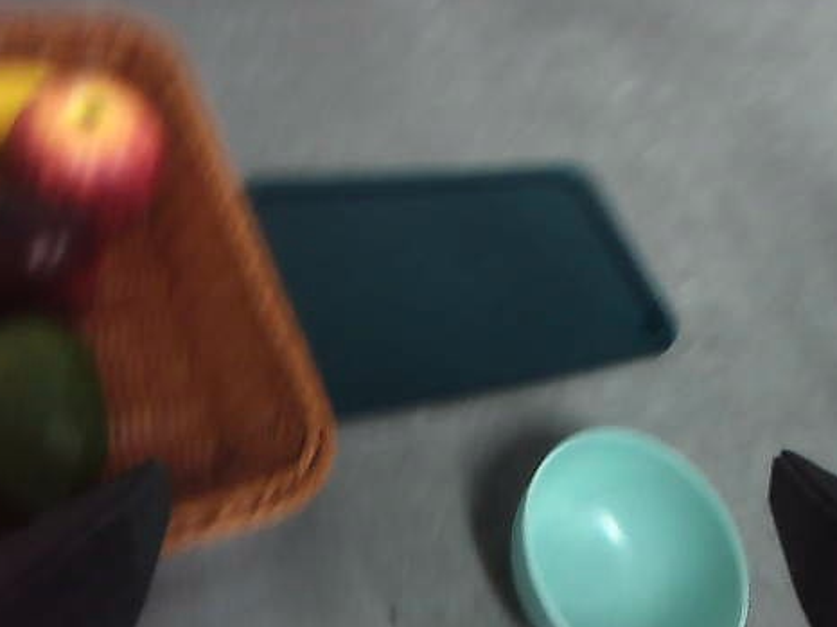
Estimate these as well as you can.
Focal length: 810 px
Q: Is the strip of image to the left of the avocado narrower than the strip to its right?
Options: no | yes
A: yes
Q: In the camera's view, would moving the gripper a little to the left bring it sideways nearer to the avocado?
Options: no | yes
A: yes
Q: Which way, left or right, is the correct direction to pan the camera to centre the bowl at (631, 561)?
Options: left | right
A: right
